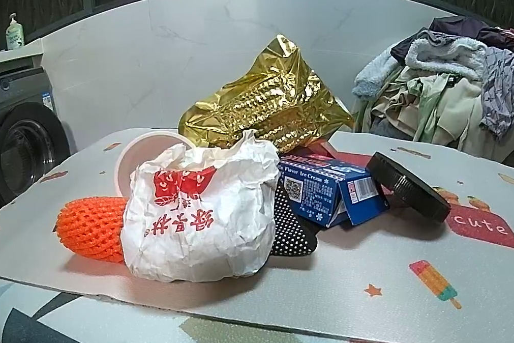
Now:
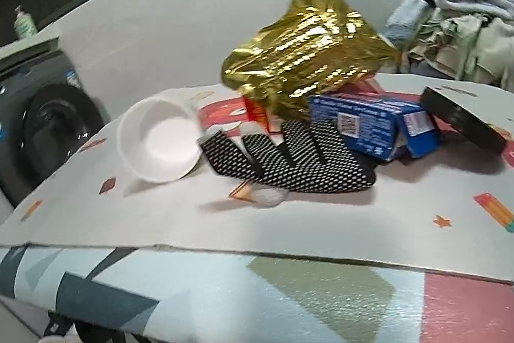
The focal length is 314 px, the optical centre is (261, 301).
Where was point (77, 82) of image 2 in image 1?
[51, 105]
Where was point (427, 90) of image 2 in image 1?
[375, 156]
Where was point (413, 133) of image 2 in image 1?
[355, 200]
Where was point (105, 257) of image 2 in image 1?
[51, 299]
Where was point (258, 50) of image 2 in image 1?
[217, 106]
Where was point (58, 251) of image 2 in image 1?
[8, 285]
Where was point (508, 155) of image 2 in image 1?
[452, 220]
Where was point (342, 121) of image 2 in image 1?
[288, 185]
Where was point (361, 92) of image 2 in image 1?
[312, 155]
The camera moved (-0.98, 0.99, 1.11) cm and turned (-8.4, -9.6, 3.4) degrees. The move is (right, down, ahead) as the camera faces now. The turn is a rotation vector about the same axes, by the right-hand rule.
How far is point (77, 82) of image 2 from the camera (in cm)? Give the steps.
Same point in image 1: (51, 105)
Lens distortion: too large to triangulate
Depth ≈ 93.1 cm
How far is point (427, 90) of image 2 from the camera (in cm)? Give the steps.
Same point in image 1: (375, 156)
Lens distortion: too large to triangulate
Depth ≈ 20.1 cm
